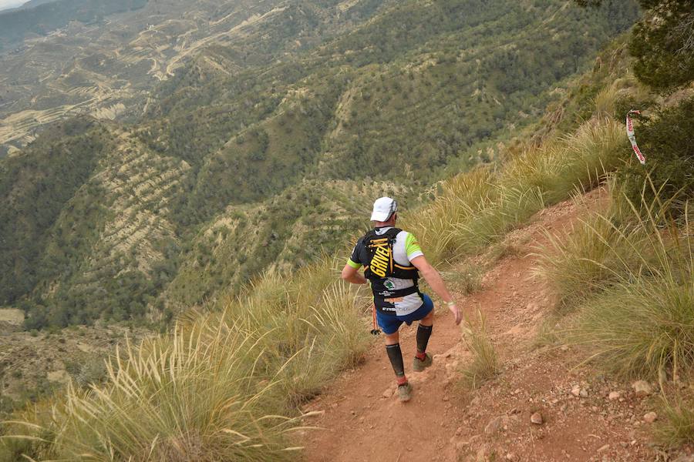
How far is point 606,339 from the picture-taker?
2646 millimetres

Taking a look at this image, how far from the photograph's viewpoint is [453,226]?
6738 millimetres

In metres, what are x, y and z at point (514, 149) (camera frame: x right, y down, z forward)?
(5.96, -2.89, 15.16)

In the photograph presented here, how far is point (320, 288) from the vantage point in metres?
6.87

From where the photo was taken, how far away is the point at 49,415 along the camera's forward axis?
176 inches

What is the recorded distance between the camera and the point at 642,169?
4.11 meters

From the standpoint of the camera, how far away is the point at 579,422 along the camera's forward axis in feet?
8.51

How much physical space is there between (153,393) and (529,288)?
12.6 feet

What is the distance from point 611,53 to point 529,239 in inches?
886

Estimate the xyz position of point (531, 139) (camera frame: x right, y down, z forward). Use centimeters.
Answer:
(870, -431, 2009)

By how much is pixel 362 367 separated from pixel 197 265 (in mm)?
60403

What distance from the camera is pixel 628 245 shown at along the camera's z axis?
3.58 metres

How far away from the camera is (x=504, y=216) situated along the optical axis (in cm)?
651

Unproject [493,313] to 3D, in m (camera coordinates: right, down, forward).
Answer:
(1.58, 0.89, 4.60)

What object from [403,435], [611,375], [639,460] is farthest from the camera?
[403,435]

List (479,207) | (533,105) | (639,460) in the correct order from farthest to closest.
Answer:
(533,105) → (479,207) → (639,460)

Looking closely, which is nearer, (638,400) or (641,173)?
(638,400)

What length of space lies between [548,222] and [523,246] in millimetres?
656

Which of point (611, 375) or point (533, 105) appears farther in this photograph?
point (533, 105)

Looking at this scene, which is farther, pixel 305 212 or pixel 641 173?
pixel 305 212

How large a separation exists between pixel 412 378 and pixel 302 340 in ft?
5.82

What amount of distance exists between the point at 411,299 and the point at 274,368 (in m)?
1.96

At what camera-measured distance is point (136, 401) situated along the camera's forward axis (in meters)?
3.09
